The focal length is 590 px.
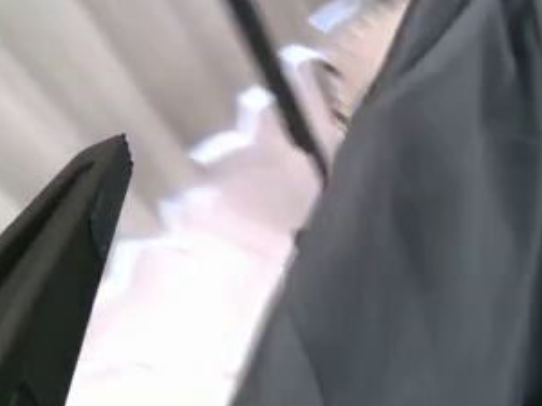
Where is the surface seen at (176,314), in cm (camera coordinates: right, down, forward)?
(-22.2, 26.6, 143.7)

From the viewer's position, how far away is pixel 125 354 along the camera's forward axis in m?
1.418

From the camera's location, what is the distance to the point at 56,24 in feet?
4.020

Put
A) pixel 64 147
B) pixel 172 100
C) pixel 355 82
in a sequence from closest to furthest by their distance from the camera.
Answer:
pixel 355 82
pixel 64 147
pixel 172 100

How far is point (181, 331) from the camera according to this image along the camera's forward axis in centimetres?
140.5

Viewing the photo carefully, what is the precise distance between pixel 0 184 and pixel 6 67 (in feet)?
0.816

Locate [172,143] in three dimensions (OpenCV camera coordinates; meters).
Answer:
(-0.258, -0.160, 1.578)

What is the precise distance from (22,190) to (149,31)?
46.6 cm

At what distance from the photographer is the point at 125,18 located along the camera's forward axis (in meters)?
1.345

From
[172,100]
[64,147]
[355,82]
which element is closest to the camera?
[355,82]

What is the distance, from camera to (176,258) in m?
1.543

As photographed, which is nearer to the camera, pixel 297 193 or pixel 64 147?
pixel 64 147

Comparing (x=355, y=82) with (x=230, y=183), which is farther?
(x=230, y=183)

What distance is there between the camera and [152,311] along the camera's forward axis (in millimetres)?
1466

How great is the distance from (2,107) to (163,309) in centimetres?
58.9

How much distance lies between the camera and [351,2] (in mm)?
1979

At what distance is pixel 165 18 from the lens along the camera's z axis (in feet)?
4.690

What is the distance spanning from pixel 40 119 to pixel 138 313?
1.710ft

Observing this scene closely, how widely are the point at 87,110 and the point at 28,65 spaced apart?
17.7 centimetres

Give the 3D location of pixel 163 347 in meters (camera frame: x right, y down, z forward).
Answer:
(-0.244, 0.332, 1.395)

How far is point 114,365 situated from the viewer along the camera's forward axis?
141.0cm

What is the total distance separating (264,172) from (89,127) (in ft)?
1.587
